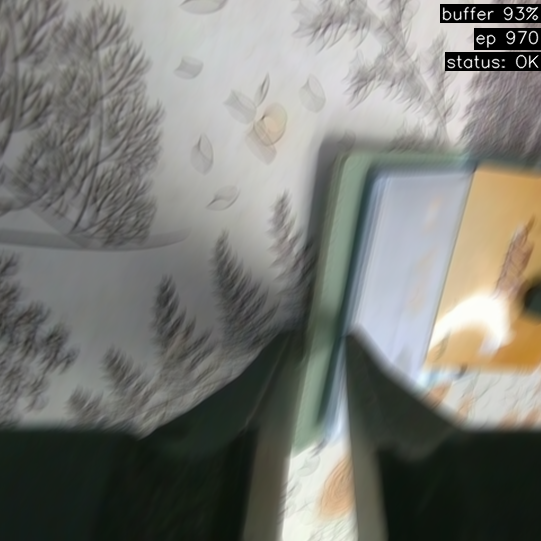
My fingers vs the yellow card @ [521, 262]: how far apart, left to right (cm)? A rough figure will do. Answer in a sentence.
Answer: To line the gripper up with the yellow card @ [521, 262], it needs to move 8 cm right.
